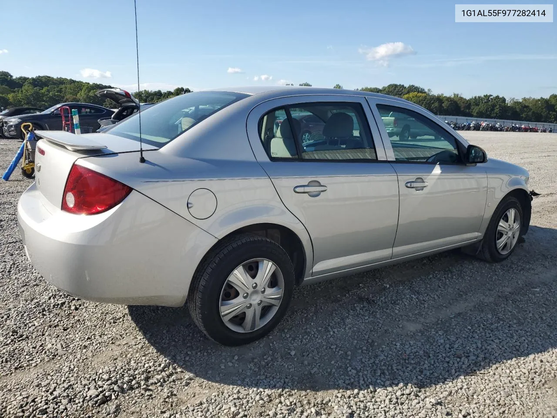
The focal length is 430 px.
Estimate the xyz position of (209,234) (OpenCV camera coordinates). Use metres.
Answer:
(-0.41, 0.15, 2.54)

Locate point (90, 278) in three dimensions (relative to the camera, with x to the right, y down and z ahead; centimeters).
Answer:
(-102, 38, 234)

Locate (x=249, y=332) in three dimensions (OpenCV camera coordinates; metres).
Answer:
(-0.19, 0.81, 2.85)

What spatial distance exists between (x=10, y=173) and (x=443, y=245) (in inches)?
327

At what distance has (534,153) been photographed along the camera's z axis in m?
17.9

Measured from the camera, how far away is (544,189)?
870cm

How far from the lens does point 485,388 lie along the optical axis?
98.6 inches

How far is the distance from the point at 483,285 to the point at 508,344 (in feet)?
3.46

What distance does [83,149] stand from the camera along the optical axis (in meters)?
2.46

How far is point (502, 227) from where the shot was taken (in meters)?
4.46

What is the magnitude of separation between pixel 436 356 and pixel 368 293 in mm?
957

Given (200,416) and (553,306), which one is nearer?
(200,416)

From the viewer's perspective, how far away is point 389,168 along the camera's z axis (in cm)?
338

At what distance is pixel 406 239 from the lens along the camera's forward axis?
360 centimetres

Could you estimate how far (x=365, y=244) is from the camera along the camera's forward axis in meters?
3.34

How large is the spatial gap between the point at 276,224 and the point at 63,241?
1267 mm

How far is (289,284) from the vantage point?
2.94m

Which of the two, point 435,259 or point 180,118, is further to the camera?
point 435,259

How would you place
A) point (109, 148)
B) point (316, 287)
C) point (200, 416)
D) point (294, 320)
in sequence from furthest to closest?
point (316, 287) > point (294, 320) > point (109, 148) > point (200, 416)

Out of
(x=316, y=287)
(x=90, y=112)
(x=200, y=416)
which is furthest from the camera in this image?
(x=90, y=112)

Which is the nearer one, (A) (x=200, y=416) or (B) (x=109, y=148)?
(A) (x=200, y=416)

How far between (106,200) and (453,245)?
10.4 feet

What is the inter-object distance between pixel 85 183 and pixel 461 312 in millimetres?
2905
